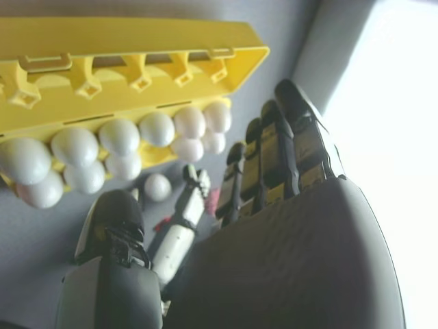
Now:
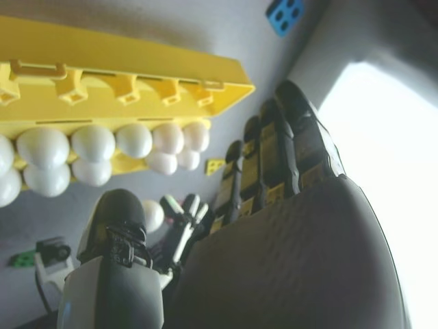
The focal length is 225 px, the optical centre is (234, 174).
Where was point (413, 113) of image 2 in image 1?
out of view
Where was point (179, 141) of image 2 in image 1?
[201, 124]
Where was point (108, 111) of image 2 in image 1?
[127, 102]
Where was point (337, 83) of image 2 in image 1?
[364, 28]
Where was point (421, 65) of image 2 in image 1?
out of view
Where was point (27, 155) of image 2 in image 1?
[62, 157]
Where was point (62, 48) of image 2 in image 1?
[66, 38]
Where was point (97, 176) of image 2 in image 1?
[128, 169]
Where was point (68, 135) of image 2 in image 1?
[94, 132]
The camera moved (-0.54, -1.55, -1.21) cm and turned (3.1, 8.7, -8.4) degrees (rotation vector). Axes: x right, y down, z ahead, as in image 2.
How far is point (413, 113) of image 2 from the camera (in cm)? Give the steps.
Same point in image 1: out of view, so can't triangulate
Estimated depth ~ 28.1 cm
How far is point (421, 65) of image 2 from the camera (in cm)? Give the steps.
Same point in image 1: out of view, so can't triangulate
Estimated depth ~ 25.7 cm
